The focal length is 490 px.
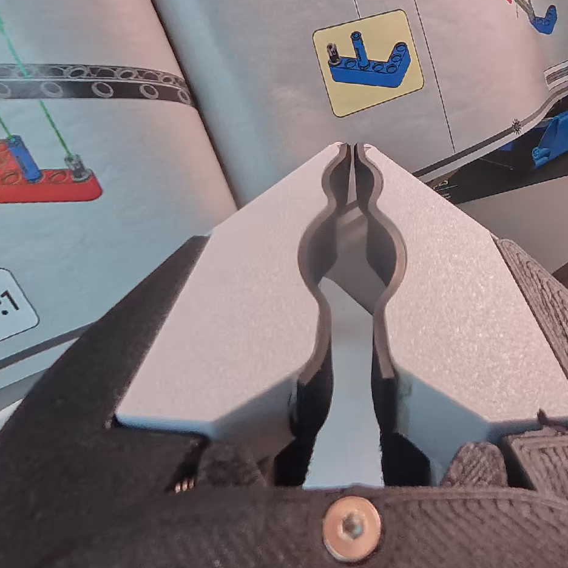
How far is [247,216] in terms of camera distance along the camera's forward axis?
103mm

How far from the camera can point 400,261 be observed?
3.57 inches

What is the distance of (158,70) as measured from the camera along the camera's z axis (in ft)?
0.410

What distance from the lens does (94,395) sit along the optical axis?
0.076 m

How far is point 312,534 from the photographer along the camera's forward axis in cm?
5.5

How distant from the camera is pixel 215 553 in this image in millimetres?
56

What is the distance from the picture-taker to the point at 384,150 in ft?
0.496

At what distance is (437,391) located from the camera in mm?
69

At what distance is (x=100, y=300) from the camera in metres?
0.136
